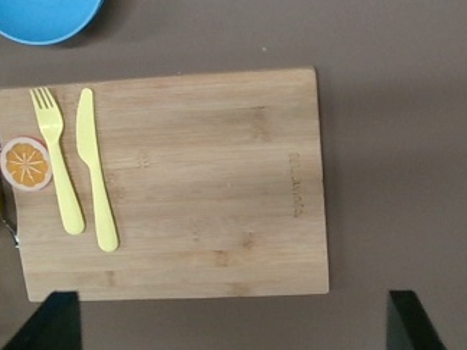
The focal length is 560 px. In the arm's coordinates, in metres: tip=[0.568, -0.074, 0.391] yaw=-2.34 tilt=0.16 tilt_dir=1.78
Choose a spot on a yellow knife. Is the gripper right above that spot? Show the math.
Yellow knife: pixel (87, 140)
Where the gripper would land: (294, 72)
Error right in the image ≈ -0.211 m
Error up in the image ≈ -0.069 m
Image right, in the arm's axes = (cos(yaw), sin(yaw)) = (cos(-2.34), sin(-2.34)) = (-0.696, -0.718)
Image up, in the arm's axes = (-sin(yaw), cos(yaw)) = (0.718, -0.696)
Move = error right × image right + error up × image up = -0.211 × (-0.696, -0.718) + (-0.069) × (0.718, -0.696) = (0.097, 0.200) m
New position = tip + move = (0.568, -0.074) + (0.097, 0.200) = (0.665, 0.126) m
Length of the move = √(0.097² + 0.200²) = 0.222 m
Lined up (within 0.02 m)? 0.222 ≥ 0.02, so no
